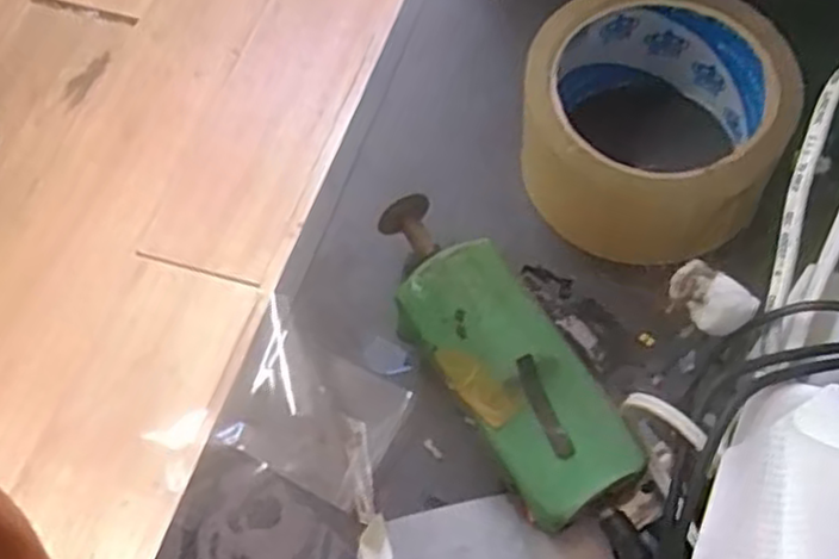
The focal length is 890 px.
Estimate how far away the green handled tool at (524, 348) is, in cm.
30.5
